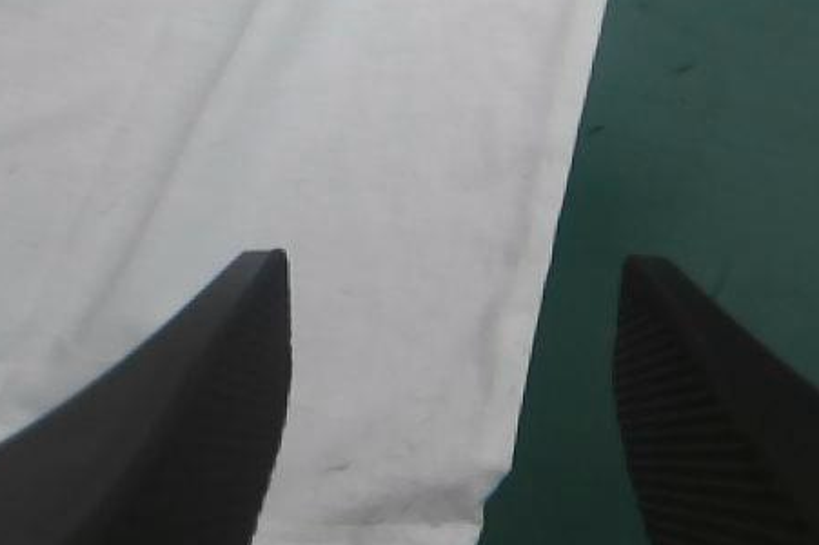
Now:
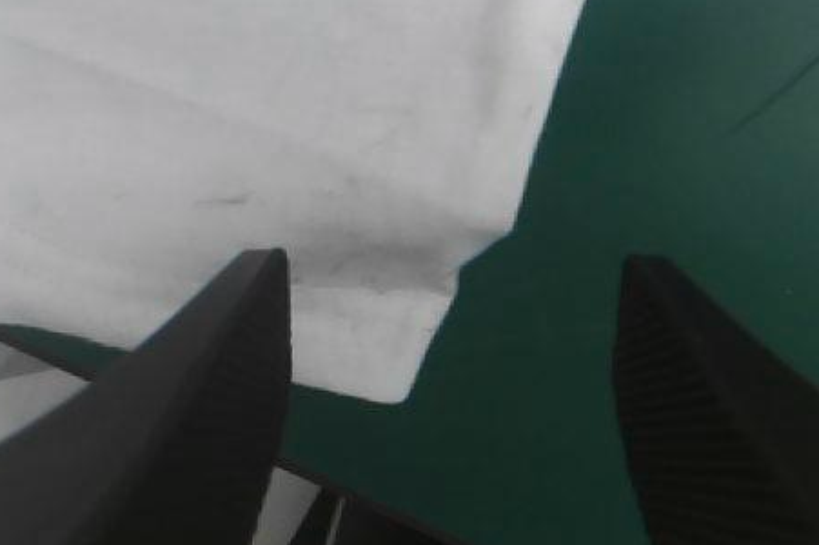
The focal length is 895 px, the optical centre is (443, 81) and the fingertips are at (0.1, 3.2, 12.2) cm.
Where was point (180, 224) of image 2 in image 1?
[310, 486]
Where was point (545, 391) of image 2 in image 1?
out of view
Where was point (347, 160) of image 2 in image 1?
[407, 434]
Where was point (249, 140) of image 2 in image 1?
[347, 426]
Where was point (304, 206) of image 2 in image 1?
[383, 466]
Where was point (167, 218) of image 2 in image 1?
[301, 484]
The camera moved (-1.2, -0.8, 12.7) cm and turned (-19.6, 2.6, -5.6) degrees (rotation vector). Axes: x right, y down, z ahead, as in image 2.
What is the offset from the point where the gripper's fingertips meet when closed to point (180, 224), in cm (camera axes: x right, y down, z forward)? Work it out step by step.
Same point in image 1: (310, 486)
Lens distortion: small
With the camera's turn undone = (310, 486) rotated by (19.6, -2.6, 5.6) degrees = (259, 142)
Disparity in y = 142 − 224 = -82 px
Pixels from centre = 142 − 81 = 61 px
Depth = (focal length × move down − pixels from centre × move ahead) ÷ disparity = (895 × (-0.8) − 61 × 12.7) ÷ (-82) = (-716 − 774.7) ÷ (-82) = -1490.7 ÷ (-82) = 18.2 cm
Right of the camera = (x − centre x) × depth ÷ focal length = (180 − 443) × 18.2 ÷ 895 = -5.3 cm
Down from the camera = (y − centre y) × depth ÷ focal length = (224 − 81) × 18.2 ÷ 895 = 2.9 cm
From the fingertips = (right, down, depth) − fingertips = (-5.3, 2.9, 18.2) − (0.1, 3.2, 12.2) = (-5.4, -0.3, 6.0) cm
Between the fingers? no
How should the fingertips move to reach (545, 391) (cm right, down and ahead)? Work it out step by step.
Same point in image 1: out of view, so can't triangulate
Depth ≈ 18.6 cm
Right of the camera = (x − centre x) × depth ÷ focal length = (545 − 443) × 18.6 ÷ 895 = 2.1 cm
Down from the camera = (y − centre y) × depth ÷ focal length = (391 − 81) × 18.6 ÷ 895 = 6.4 cm
From the fingertips = (right, down, depth) − fingertips = (2.1, 6.4, 18.6) − (0.1, 3.2, 12.2) = (2.0, 3.2, 6.4) cm
Between the fingers? no
